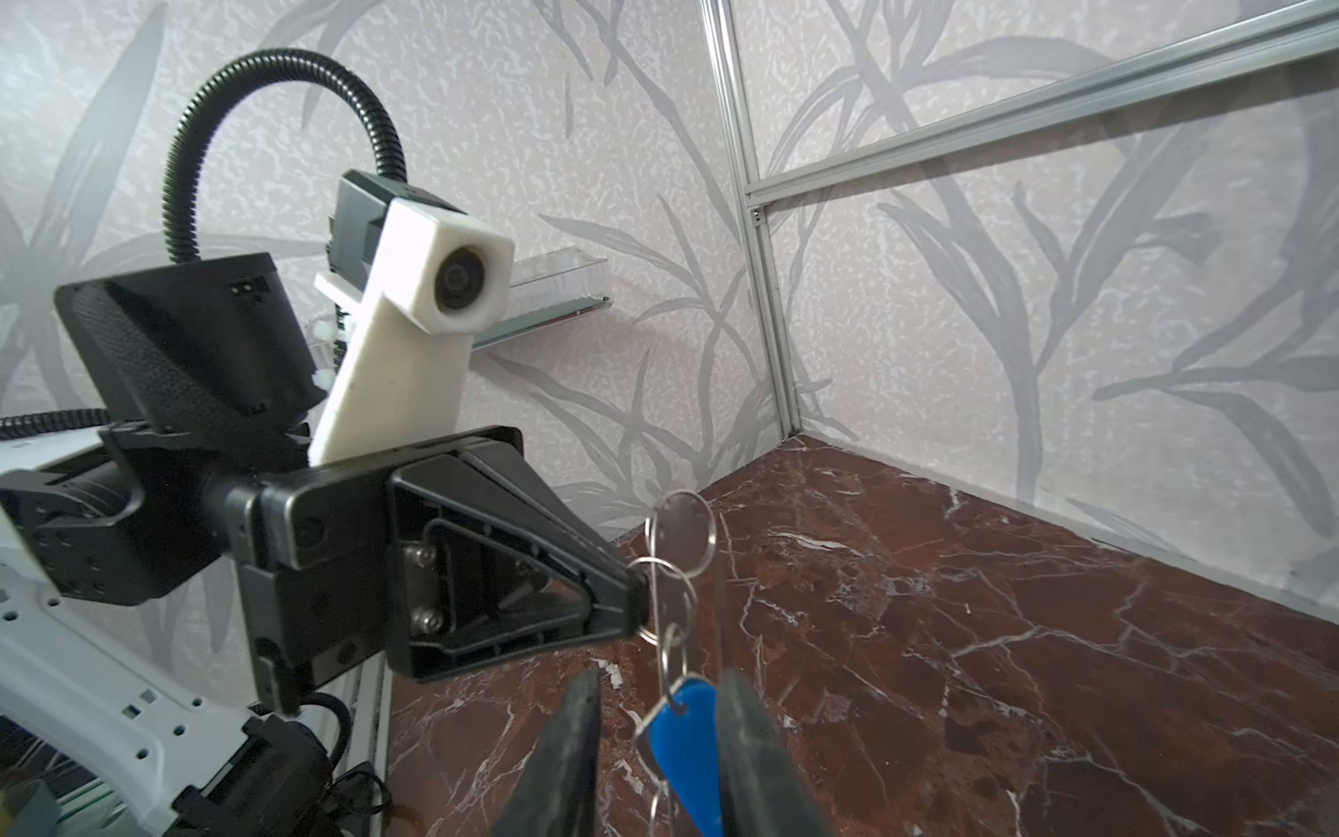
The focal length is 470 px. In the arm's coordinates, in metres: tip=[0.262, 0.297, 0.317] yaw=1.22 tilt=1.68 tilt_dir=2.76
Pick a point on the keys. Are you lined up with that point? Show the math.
Keys: at (690, 739)
Spot straight below the gripper: (677, 782)
Offset right in the image ≈ 0.004 m
Offset up in the image ≈ 0.007 m
Image right, in the arm's axes = (cos(yaw), sin(yaw)) = (cos(1.22), sin(1.22)) = (0.344, 0.939)
Image up, in the arm's axes = (-sin(yaw), cos(yaw)) = (-0.939, 0.344)
Move = offset right * image right + offset up * image up = 0.004 * (0.344, 0.939) + 0.007 * (-0.939, 0.344) = (-0.005, 0.006) m
New position = tip + move = (0.262, 0.297) + (-0.005, 0.006) = (0.257, 0.303) m
Distance to move = sqrt((-0.005)^2 + 0.006^2) = 0.008 m
Lined up (within 0.02 m)? 0.008 < 0.02, so yes
